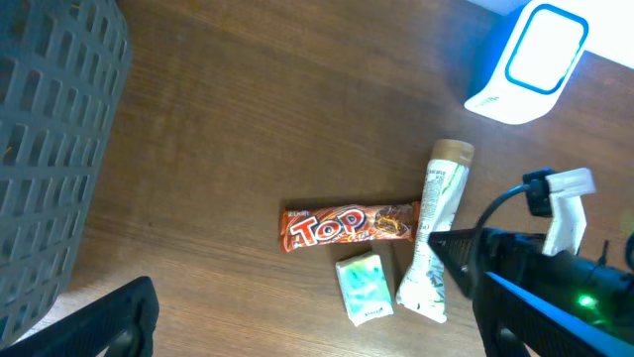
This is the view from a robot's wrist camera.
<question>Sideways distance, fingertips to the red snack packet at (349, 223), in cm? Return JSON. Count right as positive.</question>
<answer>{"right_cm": 3.7}</answer>
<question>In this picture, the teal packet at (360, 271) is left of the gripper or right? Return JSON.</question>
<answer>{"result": "right"}</answer>
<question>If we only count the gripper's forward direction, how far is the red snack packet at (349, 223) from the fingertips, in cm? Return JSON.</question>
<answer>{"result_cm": 25.7}</answer>
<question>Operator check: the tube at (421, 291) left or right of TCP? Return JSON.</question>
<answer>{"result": "right"}</answer>
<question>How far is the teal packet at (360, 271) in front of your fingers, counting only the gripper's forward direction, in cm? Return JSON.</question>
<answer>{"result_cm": 23.1}</answer>
